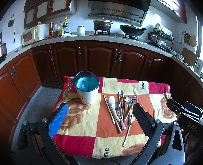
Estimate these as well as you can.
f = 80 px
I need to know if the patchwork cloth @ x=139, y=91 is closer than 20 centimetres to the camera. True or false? false
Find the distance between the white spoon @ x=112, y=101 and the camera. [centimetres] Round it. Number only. 40
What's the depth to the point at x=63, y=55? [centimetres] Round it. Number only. 82
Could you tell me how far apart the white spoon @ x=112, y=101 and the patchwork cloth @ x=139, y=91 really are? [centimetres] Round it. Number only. 24
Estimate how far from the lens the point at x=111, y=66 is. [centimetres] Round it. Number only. 90
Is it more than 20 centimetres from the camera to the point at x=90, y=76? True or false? true
